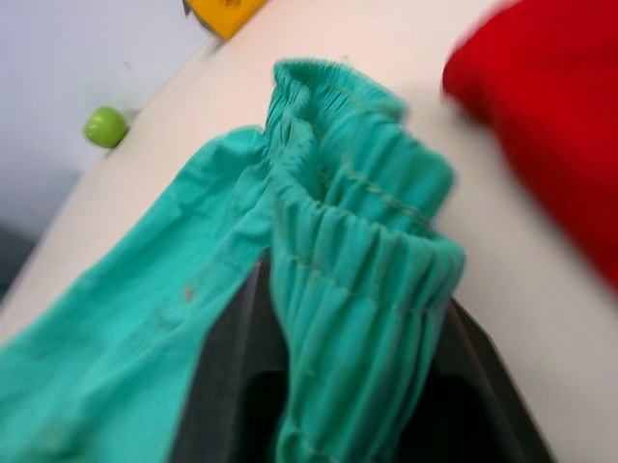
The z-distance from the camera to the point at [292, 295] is 0.06 m.
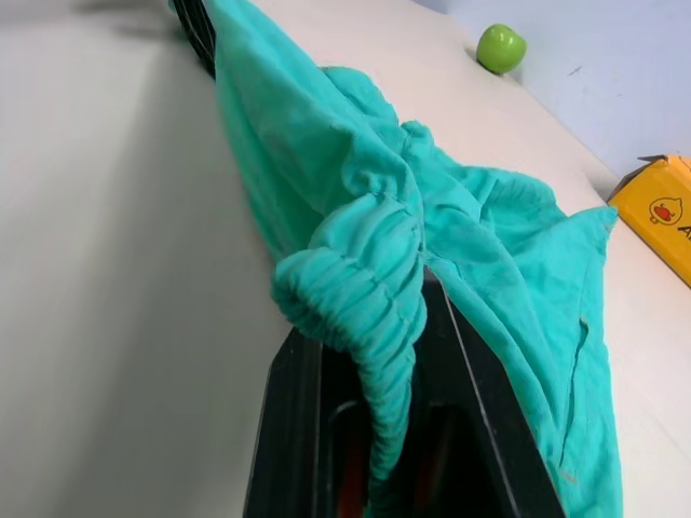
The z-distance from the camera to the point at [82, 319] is 0.15 m.
